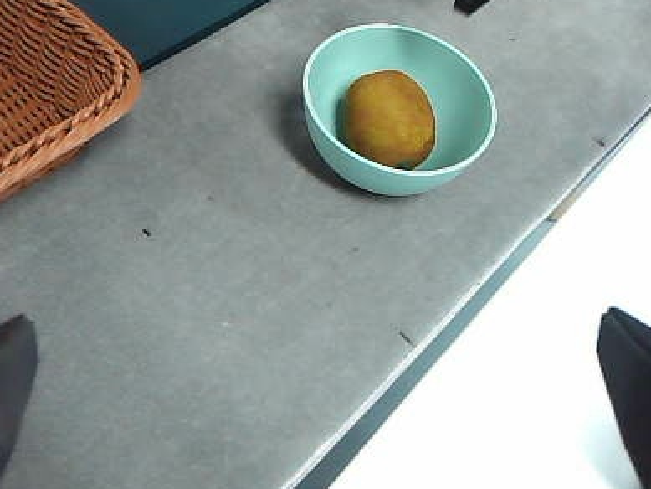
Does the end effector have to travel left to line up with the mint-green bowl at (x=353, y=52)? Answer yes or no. no
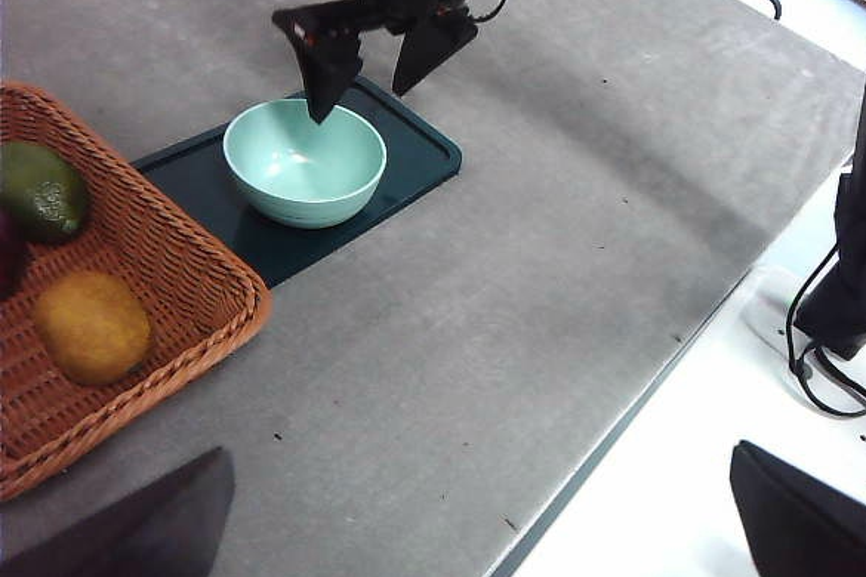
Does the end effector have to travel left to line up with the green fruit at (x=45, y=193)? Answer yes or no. yes
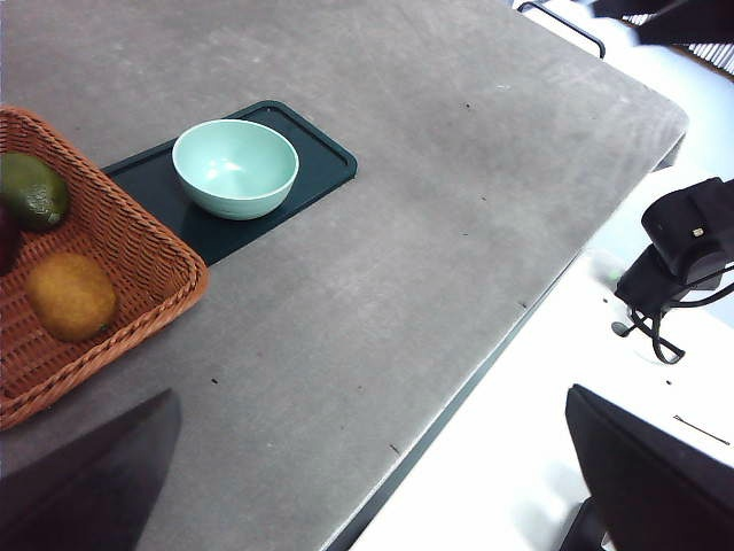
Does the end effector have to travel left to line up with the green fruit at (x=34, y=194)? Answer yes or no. yes
